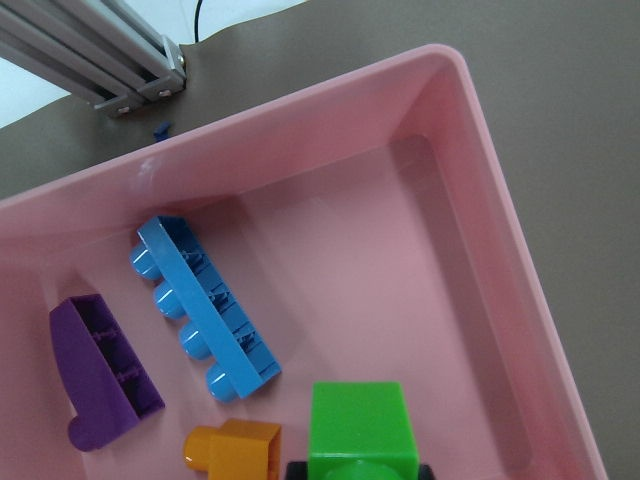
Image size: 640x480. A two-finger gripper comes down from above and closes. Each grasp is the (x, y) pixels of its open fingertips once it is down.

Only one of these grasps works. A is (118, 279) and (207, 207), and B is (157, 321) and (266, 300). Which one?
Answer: B

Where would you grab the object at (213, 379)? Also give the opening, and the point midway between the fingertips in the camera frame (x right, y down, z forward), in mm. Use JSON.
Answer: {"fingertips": [[170, 333], [246, 277]], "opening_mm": 66, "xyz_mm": [-77, 46, 316]}

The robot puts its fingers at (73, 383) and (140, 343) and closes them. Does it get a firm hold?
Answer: Yes

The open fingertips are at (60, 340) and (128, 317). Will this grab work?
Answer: Yes

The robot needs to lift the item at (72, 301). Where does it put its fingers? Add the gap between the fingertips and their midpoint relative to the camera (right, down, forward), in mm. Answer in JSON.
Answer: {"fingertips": [[90, 453], [167, 399]], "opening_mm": 71, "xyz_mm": [-134, 131, 321]}

